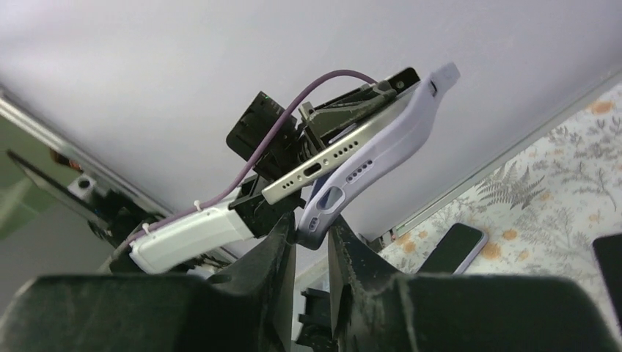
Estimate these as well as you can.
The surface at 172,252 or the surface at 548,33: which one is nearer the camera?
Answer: surface at 172,252
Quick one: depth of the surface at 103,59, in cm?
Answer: 63.3
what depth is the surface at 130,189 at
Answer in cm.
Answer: 75.5
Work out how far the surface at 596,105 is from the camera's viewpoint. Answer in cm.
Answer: 53.8
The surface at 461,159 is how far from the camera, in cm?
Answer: 71.8
